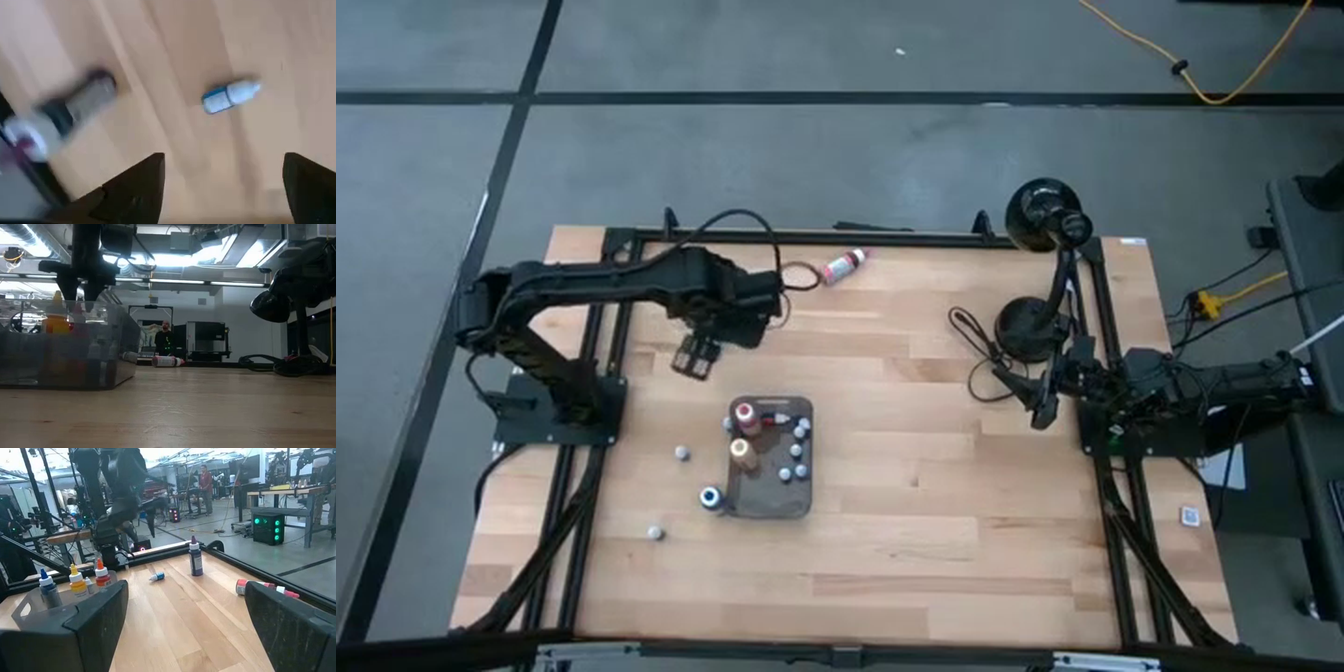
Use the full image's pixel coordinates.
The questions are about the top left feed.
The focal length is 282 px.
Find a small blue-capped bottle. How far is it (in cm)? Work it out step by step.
Position in the image: (231, 96)
Edge pixels: (203, 104), (259, 86)
Size in the image = sqrt((259 - 203)^2 + (104 - 86)^2) = 59 px
Actual size ≈ 4.7 cm
Distance = focal length * actual size / size in the image = 282 * 4.7 / 59 = 22.5 cm
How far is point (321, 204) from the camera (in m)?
0.078
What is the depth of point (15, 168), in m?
0.323
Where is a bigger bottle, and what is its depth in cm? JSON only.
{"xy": [62, 117], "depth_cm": 19.4}
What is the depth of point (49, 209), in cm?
34.1
